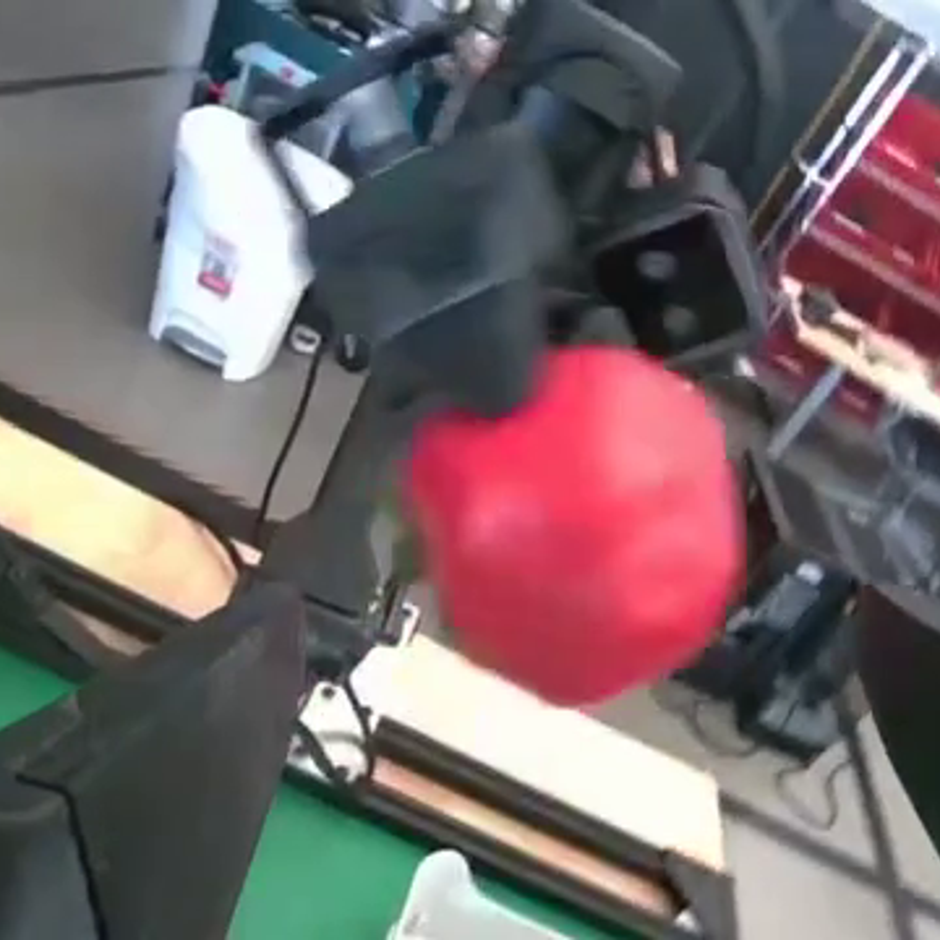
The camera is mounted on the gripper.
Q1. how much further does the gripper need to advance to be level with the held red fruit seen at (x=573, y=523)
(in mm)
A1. 22

